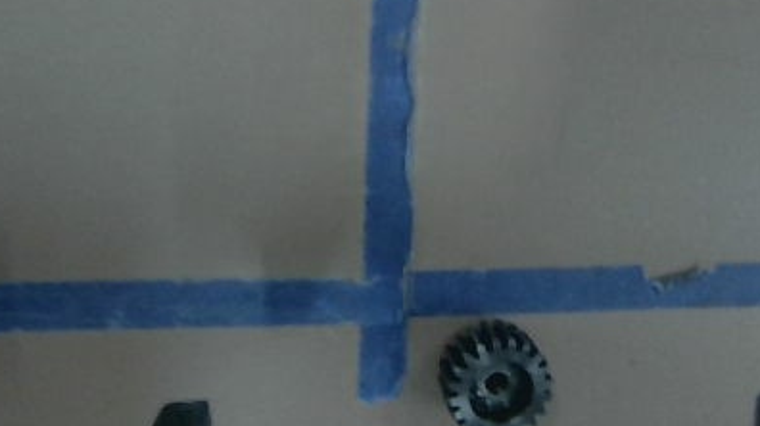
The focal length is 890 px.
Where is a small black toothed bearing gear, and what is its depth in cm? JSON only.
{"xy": [494, 377], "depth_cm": 16.3}
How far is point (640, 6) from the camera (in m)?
0.161
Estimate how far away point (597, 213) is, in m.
0.163
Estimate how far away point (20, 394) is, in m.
0.154
